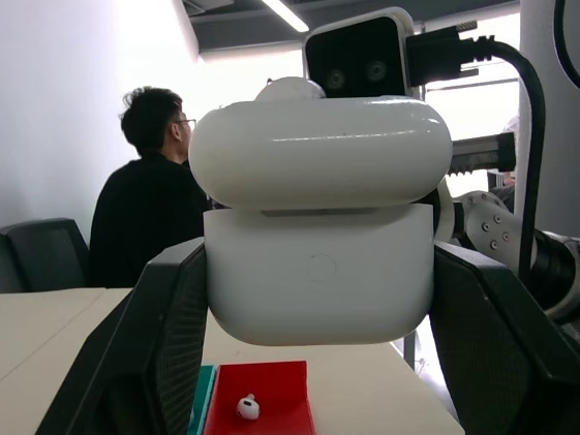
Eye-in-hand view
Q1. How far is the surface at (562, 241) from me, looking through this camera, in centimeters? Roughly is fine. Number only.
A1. 27

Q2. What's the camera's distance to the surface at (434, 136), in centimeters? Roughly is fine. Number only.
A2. 8

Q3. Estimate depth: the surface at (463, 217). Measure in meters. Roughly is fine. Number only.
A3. 0.25

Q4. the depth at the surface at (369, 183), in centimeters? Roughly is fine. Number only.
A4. 8

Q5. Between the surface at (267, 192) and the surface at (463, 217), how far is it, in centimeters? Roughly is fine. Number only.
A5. 21

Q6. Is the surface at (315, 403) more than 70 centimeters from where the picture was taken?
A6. No.

